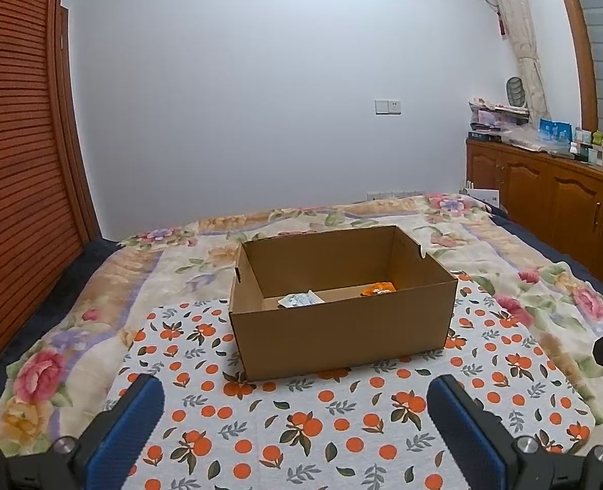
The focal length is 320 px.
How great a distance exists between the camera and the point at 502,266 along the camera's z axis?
2.328ft

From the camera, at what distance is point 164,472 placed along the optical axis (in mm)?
271

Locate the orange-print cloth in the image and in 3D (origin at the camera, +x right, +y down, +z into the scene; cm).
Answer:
[300,459], at (0.0, 23.8, 29.3)

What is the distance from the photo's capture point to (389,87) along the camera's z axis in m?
1.776

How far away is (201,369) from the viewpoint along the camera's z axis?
0.444m

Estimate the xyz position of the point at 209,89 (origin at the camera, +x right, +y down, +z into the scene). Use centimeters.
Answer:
(-53.7, -94.4, 166.2)

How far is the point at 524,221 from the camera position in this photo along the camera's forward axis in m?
1.473

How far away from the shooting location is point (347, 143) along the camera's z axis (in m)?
1.890

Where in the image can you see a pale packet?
(299, 299)

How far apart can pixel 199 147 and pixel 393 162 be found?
4.016 ft

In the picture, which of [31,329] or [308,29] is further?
[308,29]

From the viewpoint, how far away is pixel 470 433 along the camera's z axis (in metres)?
0.069

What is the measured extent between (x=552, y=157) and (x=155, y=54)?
2.250m

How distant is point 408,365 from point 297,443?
202 millimetres

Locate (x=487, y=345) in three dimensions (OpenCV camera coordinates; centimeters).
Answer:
(30.3, 15.4, 42.8)

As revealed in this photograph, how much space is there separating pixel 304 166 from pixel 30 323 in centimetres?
167.8

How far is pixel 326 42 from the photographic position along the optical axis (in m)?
1.638

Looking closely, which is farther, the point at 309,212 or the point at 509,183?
the point at 509,183

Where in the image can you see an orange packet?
(378,289)

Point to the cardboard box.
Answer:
[344,328]

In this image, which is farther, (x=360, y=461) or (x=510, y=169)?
(x=510, y=169)
